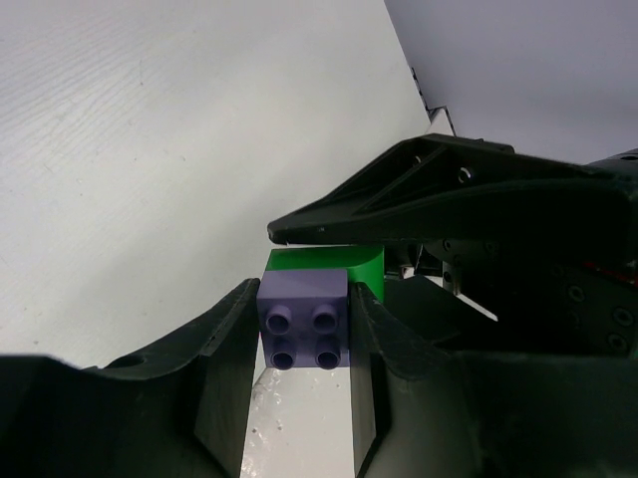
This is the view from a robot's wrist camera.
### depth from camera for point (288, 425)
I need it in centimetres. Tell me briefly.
The distance between the lens and point (288, 425) is 45.0 centimetres.

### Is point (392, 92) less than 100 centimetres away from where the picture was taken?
yes

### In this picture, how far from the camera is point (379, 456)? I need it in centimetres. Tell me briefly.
Relative to the camera, point (379, 456) sits at a depth of 7.3 centimetres.

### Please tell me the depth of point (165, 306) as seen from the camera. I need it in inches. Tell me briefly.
Along the camera's viewing axis, point (165, 306) is 13.4 inches out.

